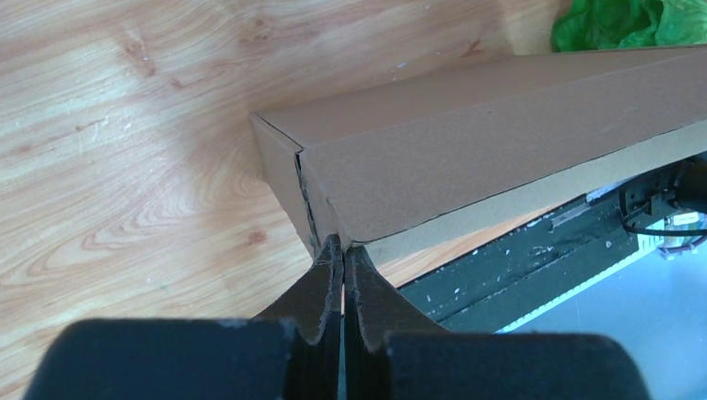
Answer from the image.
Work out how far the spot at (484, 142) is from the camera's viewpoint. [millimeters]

163 mm

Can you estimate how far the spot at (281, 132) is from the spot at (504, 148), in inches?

4.6 in

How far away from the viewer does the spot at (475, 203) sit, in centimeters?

14.5 cm

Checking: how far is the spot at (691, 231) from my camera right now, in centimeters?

51.2 cm

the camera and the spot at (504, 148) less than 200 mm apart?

yes

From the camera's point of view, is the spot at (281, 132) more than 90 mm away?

yes

